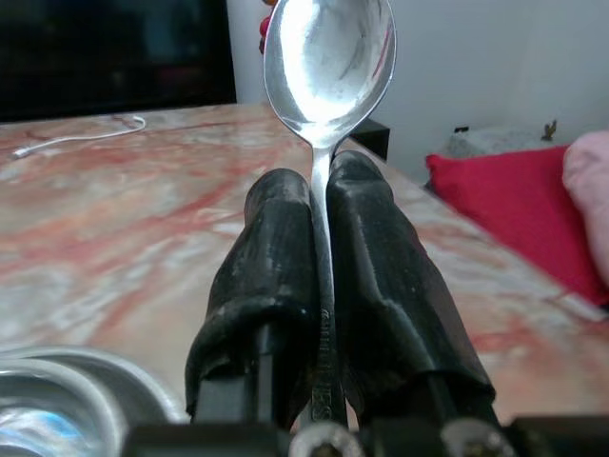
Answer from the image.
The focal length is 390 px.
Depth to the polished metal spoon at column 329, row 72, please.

Approximately 4.5 inches.

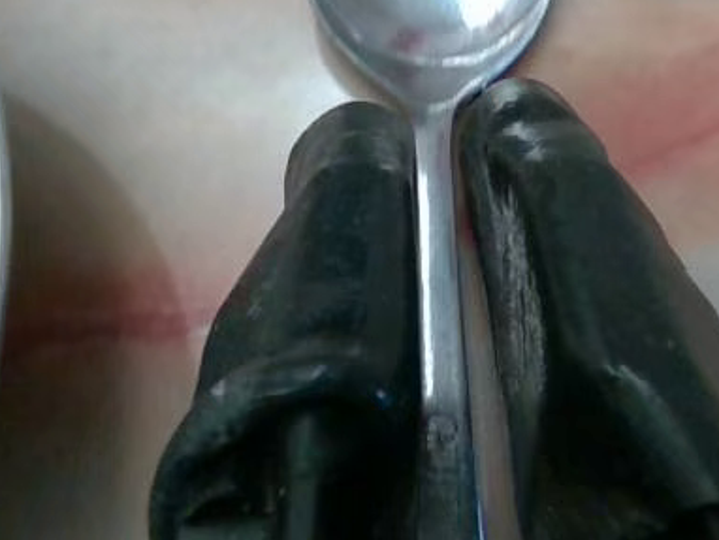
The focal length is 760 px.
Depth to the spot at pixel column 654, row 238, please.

Approximately 2.6 inches.

